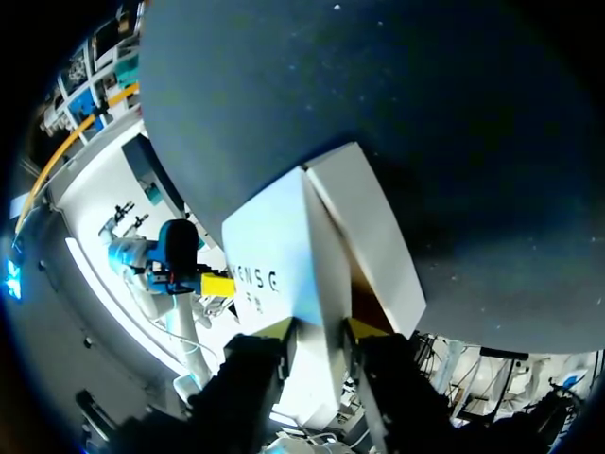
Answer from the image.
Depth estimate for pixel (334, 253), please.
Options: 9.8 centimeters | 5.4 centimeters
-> 9.8 centimeters
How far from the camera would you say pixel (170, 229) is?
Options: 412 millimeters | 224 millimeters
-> 224 millimeters
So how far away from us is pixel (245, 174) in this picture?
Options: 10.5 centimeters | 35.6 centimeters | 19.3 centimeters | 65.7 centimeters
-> 19.3 centimeters
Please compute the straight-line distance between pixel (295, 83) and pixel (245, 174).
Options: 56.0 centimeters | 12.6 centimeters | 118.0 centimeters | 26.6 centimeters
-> 12.6 centimeters
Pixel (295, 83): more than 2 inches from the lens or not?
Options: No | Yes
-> Yes
